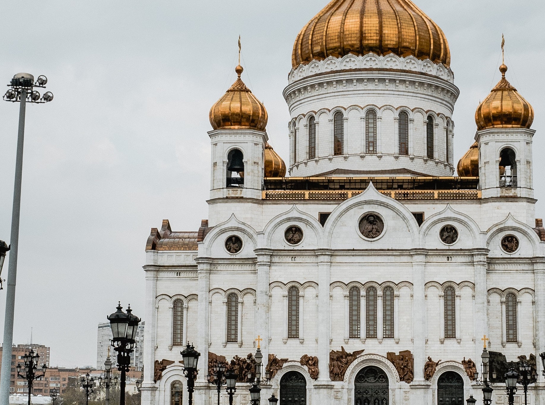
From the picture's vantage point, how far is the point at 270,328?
184ft

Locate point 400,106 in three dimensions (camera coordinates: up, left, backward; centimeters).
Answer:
(580, -774, -6164)

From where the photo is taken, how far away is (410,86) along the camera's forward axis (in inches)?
2435

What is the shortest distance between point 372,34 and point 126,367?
43.6 metres

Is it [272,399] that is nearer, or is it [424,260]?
[272,399]

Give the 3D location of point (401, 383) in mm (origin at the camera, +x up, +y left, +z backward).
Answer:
(-9784, -6953, -54443)

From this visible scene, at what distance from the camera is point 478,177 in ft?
197

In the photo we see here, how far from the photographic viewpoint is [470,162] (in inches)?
2477

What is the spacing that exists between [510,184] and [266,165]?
15621 millimetres

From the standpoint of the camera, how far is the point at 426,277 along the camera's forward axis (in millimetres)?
55813

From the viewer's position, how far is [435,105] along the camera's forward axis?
62.6 m

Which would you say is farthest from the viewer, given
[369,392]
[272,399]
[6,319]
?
[369,392]

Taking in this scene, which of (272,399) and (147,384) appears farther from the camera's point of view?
(147,384)

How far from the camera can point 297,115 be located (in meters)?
64.5

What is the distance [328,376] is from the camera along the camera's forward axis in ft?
181

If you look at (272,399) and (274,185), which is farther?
(274,185)

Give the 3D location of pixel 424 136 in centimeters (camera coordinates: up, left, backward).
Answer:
(400, -927, -6198)

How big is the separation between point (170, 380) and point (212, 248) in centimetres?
771

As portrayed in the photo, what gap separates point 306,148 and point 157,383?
17.2 m

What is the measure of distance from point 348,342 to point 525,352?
32.3 ft

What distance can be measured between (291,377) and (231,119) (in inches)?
602

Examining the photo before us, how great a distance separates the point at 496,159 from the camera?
57713 millimetres

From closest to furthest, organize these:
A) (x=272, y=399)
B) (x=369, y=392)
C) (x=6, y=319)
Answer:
(x=6, y=319) → (x=272, y=399) → (x=369, y=392)
